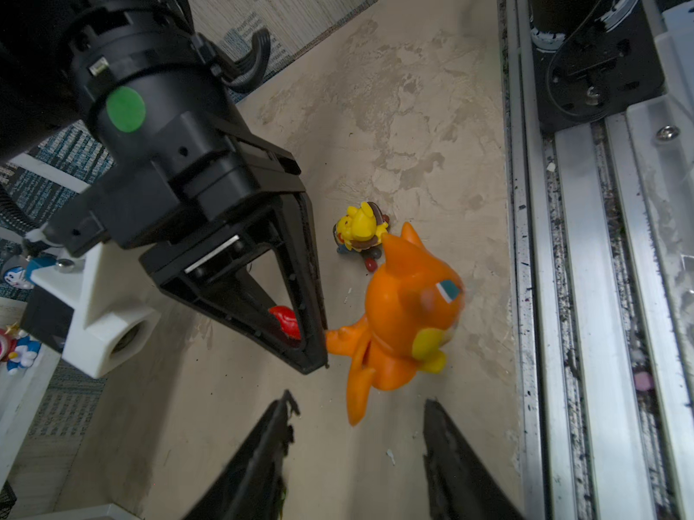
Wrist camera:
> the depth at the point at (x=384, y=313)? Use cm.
The depth of the point at (x=384, y=313) is 12.7 centimetres.
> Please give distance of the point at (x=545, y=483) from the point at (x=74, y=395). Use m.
Measured point to point, the point at (x=545, y=483) and the point at (x=74, y=395) are 0.757 metres apart.
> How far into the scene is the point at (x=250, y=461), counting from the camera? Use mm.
The point at (x=250, y=461) is at a depth of 70 millimetres.
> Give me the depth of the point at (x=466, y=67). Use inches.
The point at (x=466, y=67) is at a depth of 11.7 inches.
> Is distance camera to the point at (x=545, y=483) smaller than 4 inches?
nope
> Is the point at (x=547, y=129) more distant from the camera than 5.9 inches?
yep
